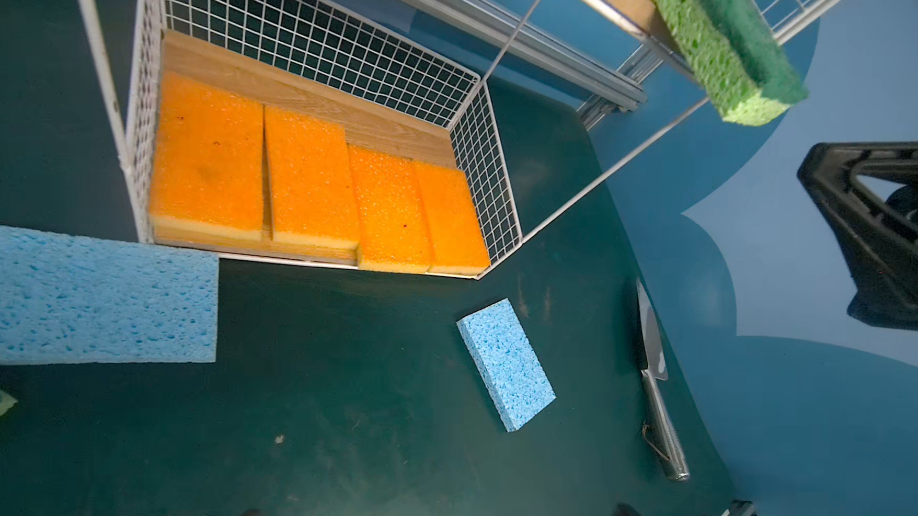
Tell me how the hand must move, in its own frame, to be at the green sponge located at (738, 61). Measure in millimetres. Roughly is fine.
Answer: 124 to the right; 107 up; 110 forward
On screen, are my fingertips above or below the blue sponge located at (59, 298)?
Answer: below
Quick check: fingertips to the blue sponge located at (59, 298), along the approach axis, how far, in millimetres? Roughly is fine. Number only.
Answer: 121
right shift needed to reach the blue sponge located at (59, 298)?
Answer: no
